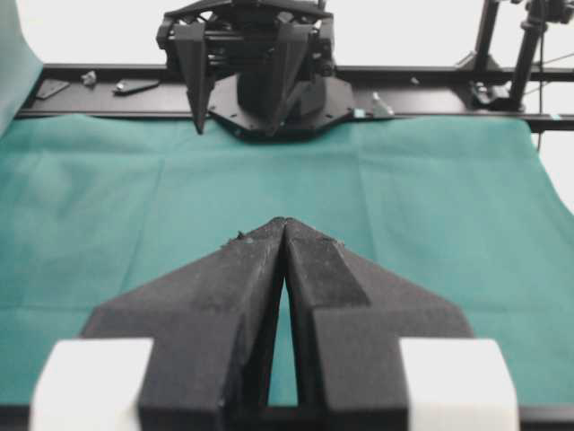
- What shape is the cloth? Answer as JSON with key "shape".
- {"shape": "rectangular"}
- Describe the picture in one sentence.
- A black gripper with white parts at its sides points over a green cloth spread on a surface, with black rails and another black robot arm at the far side.
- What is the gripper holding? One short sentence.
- The gripper isn't holding anything.
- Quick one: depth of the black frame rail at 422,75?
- ~32 inches
